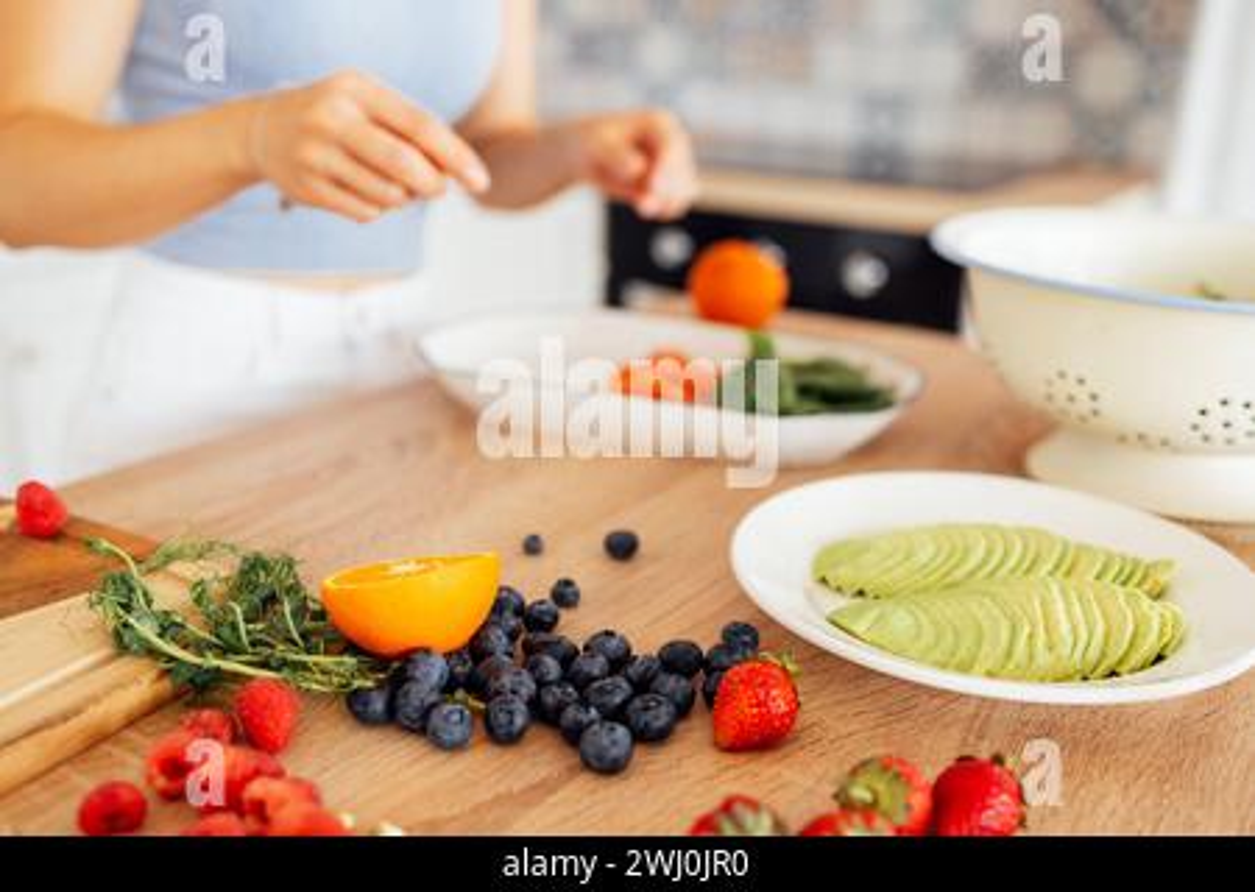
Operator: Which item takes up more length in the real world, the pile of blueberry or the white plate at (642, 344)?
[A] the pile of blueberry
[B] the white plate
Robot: [B]
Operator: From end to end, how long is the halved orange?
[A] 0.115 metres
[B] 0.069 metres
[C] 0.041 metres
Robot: [B]
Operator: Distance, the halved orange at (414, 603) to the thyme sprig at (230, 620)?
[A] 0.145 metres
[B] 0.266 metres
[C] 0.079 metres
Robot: [C]
